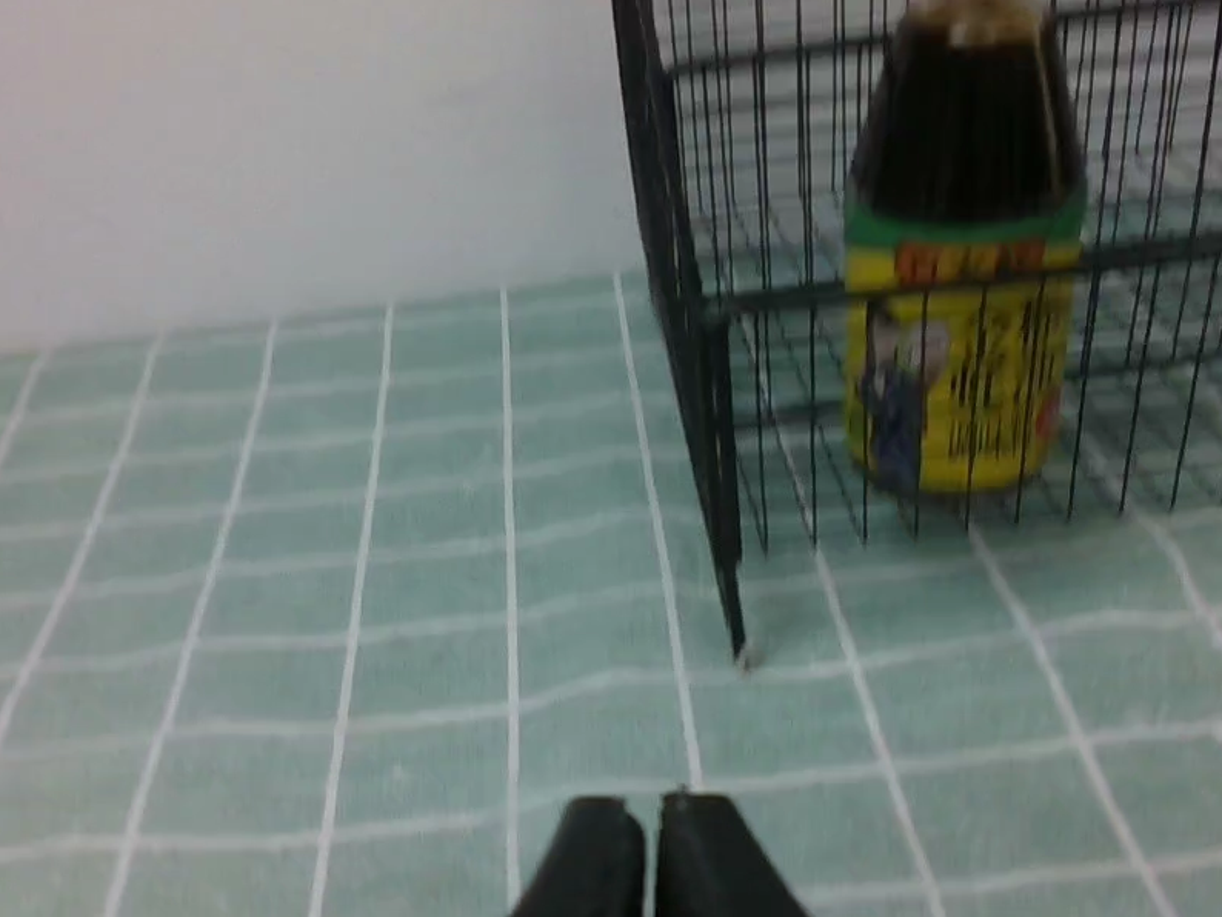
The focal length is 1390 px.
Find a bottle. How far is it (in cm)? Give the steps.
Position in the image: (962, 206)
Endpoints: (845, 238), (1079, 238)
Size in the image = 1079 - 845 = 234 px
Physical size ≈ 5.6 cm
Distance = focal length × physical size / size in the image = 1390 × 5.6 / 234 = 33.3 cm
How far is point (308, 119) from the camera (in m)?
0.55
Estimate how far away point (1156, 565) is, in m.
0.40
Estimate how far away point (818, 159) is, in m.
0.58
